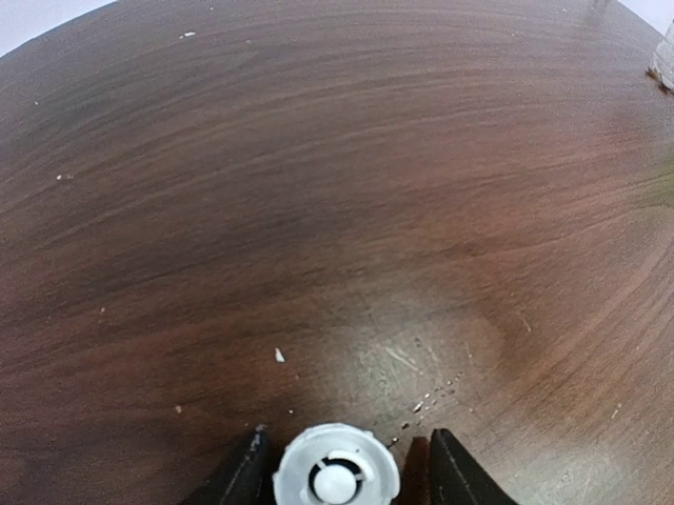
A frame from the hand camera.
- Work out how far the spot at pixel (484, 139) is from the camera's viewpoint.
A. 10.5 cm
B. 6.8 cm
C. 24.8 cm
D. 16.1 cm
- D. 16.1 cm
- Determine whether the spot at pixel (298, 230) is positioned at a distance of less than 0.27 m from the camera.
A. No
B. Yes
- B. Yes
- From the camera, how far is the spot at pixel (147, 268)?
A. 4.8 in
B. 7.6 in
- A. 4.8 in
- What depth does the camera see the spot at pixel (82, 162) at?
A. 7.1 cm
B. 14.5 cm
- B. 14.5 cm
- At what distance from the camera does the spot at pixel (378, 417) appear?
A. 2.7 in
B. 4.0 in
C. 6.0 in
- B. 4.0 in
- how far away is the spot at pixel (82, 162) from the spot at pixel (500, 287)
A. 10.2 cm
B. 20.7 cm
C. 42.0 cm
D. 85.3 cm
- B. 20.7 cm
